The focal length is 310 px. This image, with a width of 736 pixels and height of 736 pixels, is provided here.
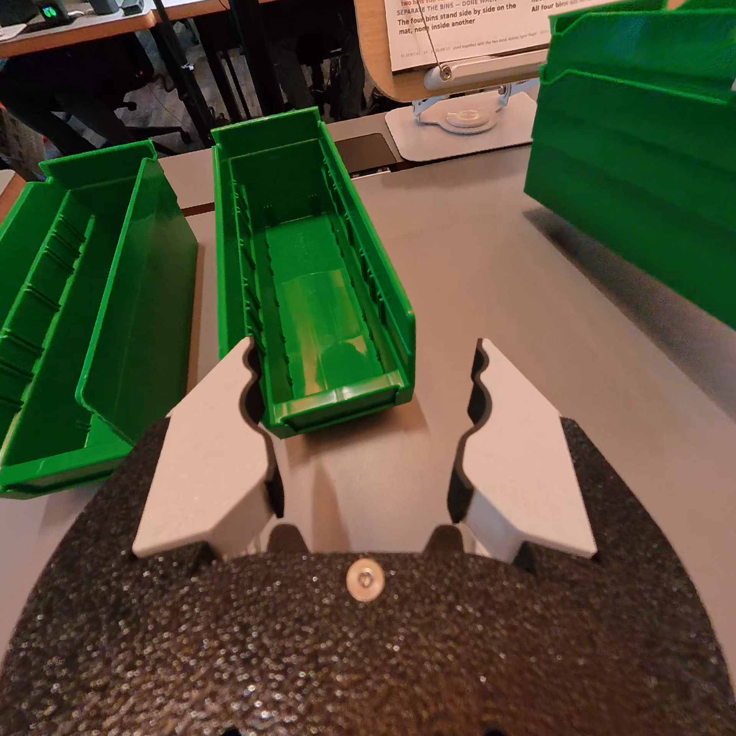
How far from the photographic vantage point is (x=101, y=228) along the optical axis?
32.9cm

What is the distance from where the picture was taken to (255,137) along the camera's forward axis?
1.003ft

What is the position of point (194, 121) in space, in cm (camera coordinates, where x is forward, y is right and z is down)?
(152.2, -85.3, -121.4)

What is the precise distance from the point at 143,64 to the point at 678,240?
217.8 cm

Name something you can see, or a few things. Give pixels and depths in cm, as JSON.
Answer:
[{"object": "white stand", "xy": [462, 123], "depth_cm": 44.2}, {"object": "printed sheet", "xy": [458, 31], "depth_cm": 30.0}]

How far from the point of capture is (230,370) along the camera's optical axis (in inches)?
4.19

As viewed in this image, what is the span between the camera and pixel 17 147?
1.72m

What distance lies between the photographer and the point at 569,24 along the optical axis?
0.786 feet

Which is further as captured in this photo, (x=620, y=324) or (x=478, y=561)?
(x=620, y=324)

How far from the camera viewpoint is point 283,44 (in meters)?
1.35

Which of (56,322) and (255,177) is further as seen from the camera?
(255,177)

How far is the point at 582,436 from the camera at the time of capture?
0.08 m

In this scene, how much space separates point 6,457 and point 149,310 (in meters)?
0.12

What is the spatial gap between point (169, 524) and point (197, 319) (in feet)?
0.97

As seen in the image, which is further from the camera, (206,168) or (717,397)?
(206,168)

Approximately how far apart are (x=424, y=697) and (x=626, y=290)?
0.35 metres

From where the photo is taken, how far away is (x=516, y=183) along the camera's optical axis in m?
0.38

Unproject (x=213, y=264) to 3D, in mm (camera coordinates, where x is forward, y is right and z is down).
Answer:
(354, -177, -118)
